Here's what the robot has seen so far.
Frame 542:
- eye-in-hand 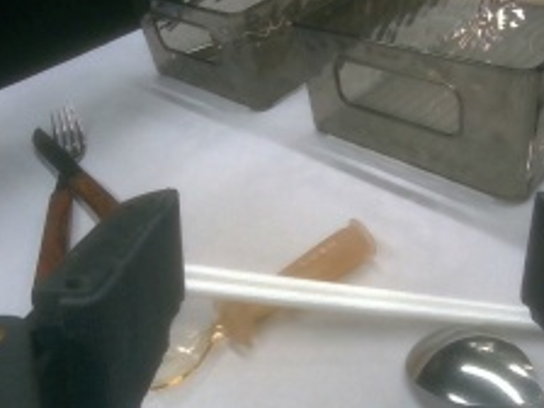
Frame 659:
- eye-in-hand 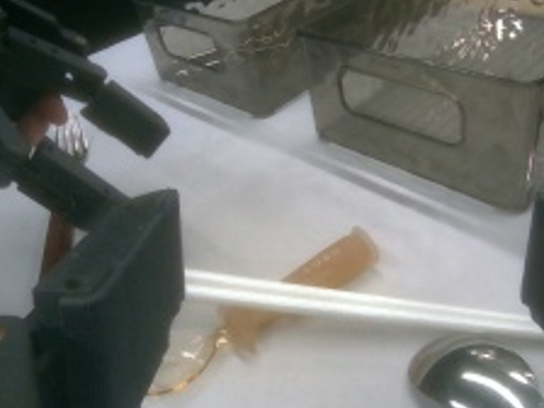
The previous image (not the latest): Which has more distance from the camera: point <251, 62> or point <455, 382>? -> point <251, 62>
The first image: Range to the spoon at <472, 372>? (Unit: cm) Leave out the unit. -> 19.4
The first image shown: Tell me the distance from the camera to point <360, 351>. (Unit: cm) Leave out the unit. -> 22.0
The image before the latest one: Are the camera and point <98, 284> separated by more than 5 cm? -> yes
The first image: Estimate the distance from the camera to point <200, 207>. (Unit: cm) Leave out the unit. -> 32.0
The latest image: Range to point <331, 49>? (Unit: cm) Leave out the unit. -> 29.9
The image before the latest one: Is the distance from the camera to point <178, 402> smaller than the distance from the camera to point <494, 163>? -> yes
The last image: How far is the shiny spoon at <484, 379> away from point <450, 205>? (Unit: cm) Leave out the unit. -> 11.1
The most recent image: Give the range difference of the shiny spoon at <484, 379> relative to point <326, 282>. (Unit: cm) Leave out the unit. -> -5.1
